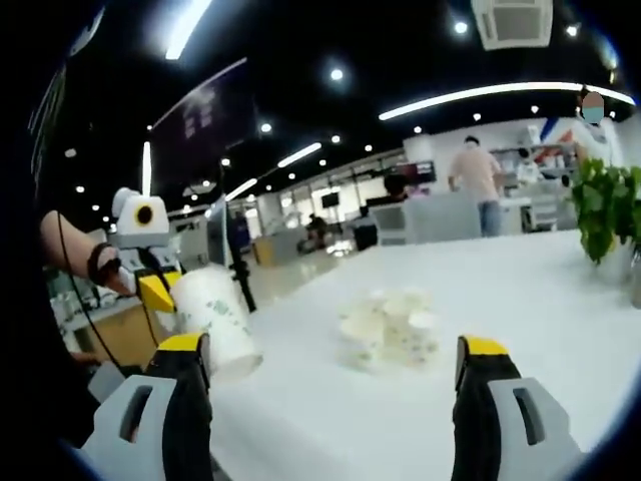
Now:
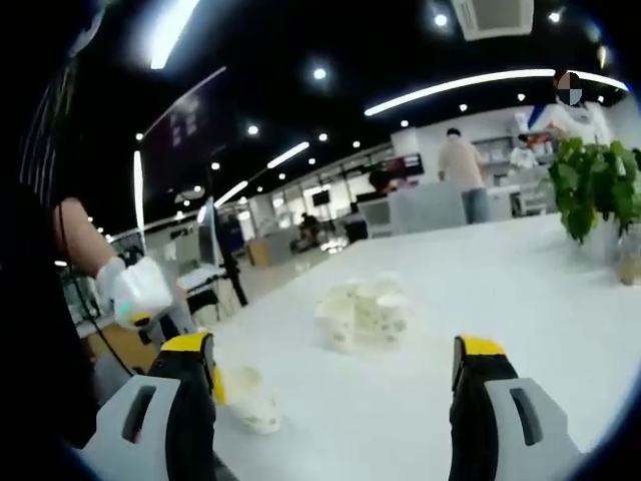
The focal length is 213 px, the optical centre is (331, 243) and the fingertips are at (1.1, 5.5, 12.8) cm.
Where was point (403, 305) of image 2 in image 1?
[437, 325]
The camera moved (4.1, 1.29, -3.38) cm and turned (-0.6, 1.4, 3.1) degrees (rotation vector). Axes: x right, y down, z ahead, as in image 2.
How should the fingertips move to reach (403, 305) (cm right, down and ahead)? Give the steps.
Match in image 1: (437, 325)
Lens distortion: too large to triangulate
Depth ≈ 30.3 cm
Right of the camera ≈ 10.9 cm
Down from the camera ≈ 9.3 cm
Offset = (right, down, depth) - fingertips = (10.9, 9.3, 30.3) - (1.1, 5.5, 12.8) = (9.8, 3.8, 17.5) cm
If I closed now, would that point be between the fingertips? no
